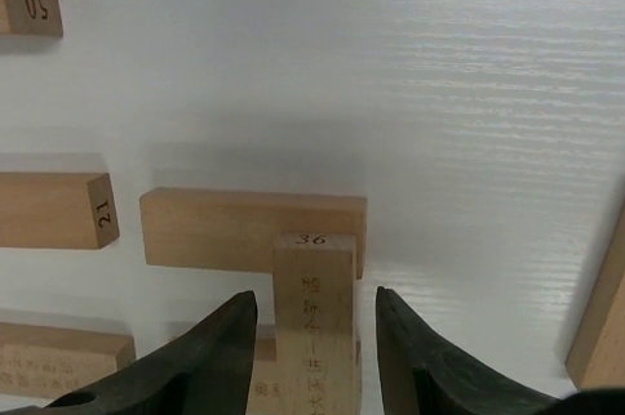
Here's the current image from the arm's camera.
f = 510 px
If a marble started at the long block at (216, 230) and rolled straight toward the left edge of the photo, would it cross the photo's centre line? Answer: No
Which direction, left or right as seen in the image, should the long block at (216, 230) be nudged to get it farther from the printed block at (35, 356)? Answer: Right
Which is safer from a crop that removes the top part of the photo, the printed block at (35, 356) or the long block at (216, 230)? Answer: The printed block
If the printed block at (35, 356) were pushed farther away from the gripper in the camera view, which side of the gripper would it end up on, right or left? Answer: Left
